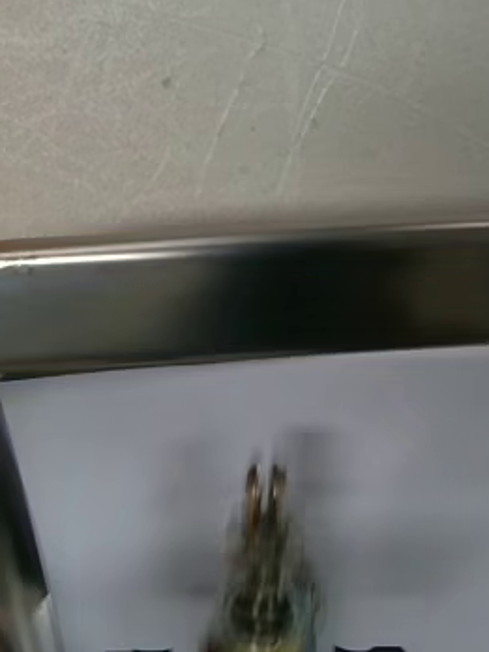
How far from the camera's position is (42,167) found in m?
0.094

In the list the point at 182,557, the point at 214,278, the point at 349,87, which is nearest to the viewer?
the point at 214,278

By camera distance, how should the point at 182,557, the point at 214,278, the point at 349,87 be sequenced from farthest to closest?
1. the point at 182,557
2. the point at 349,87
3. the point at 214,278

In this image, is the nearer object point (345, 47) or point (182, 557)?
point (345, 47)

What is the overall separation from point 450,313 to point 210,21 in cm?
4.6

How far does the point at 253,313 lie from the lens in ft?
0.231

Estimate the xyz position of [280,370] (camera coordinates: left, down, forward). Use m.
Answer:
(-0.005, 0.006, 0.101)

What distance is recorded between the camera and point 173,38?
8.9 cm

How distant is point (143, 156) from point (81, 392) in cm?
3.3

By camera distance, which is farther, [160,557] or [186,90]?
[160,557]

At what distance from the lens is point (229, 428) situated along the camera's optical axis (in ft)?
0.342

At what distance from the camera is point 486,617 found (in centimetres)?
11.6

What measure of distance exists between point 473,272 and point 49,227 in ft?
0.181

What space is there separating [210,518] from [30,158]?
0.185 ft

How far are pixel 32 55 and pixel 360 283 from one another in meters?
0.051

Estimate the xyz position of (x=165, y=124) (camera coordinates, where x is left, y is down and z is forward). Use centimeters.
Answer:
(1.0, -2.5, 9.2)

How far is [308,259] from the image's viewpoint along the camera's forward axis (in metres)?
0.069

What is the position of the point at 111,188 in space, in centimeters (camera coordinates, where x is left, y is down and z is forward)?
(1.7, -1.8, 9.5)

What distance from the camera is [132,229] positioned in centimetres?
9.7

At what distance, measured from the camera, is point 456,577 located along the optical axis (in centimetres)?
11.3

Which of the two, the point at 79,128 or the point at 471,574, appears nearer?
the point at 79,128

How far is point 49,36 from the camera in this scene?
8.9 centimetres

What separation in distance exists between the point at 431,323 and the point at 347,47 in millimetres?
38
